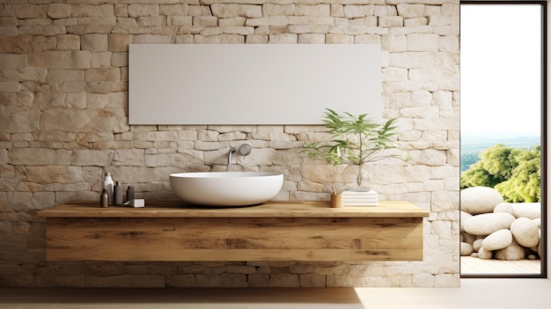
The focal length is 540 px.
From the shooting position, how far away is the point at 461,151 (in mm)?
4211

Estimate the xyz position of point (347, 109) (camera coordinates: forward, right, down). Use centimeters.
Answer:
(390, 52, -32)

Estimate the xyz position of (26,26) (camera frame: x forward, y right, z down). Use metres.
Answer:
(3.91, -1.80, -0.92)

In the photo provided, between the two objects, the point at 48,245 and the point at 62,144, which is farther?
the point at 62,144

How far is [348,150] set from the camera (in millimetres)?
3867

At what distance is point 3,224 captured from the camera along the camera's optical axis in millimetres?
3943

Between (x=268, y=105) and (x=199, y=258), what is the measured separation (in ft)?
4.06

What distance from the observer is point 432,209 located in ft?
13.0

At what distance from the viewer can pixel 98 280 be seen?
3963mm

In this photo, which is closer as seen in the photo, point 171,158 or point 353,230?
point 353,230

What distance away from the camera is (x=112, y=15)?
392cm

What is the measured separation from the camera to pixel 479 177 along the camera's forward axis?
4.30 m

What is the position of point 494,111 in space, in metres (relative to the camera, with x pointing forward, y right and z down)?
(4.20, 1.70, -0.34)

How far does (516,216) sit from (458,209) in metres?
0.80

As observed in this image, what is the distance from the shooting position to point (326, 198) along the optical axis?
3.95 meters

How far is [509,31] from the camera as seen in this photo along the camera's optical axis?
422 centimetres

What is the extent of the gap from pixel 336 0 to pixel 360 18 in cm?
22

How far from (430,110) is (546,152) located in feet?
3.36

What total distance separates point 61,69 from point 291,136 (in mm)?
1741

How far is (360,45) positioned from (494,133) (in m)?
1.29

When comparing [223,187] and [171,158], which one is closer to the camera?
[223,187]
